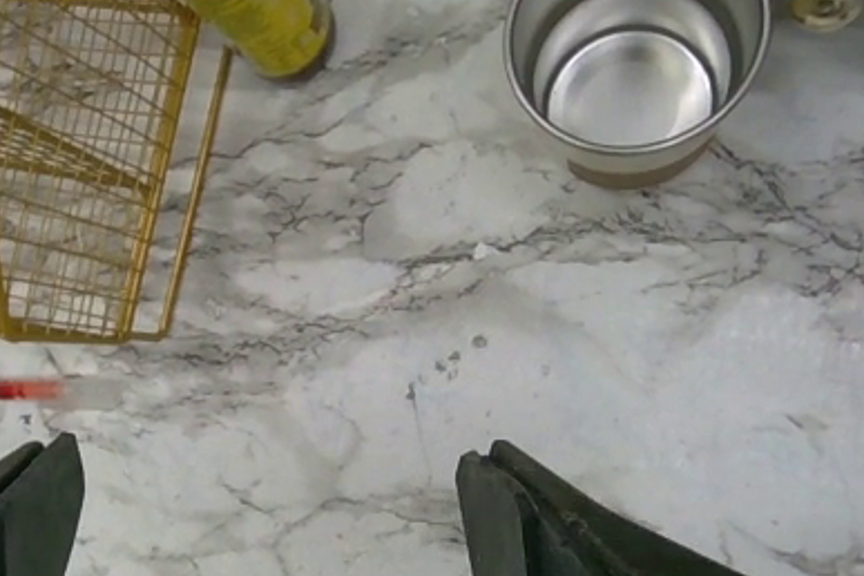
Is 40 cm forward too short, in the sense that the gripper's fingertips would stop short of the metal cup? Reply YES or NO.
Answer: NO
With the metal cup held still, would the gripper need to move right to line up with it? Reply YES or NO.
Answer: YES
